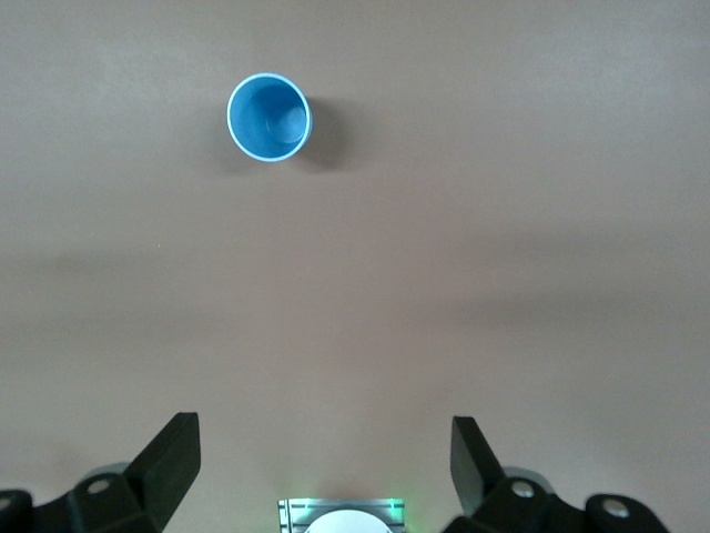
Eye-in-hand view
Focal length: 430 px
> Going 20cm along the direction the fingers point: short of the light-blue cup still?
Yes.
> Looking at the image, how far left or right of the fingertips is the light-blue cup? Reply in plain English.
Something like 8.7cm left.
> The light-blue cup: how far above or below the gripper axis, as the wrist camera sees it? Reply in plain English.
Target offset 19.1cm up.
